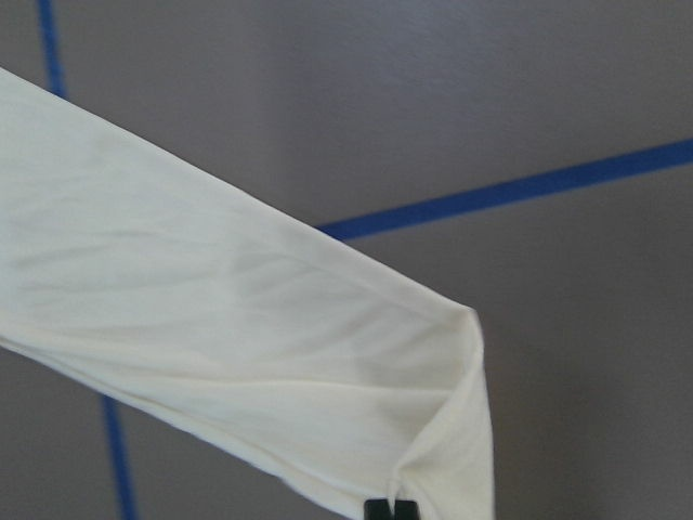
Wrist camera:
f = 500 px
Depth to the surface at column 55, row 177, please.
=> About 29.3 centimeters.
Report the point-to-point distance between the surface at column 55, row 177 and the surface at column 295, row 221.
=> ~15.2 centimeters
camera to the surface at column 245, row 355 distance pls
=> Approximately 26.0 centimeters.
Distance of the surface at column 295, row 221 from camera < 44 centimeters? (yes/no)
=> yes
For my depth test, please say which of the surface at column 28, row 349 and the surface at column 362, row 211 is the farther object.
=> The surface at column 28, row 349 is the farther one.
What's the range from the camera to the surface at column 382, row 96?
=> Roughly 25.2 centimeters from the viewpoint.
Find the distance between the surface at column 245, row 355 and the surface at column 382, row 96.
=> Straight line: 15.0 centimeters.
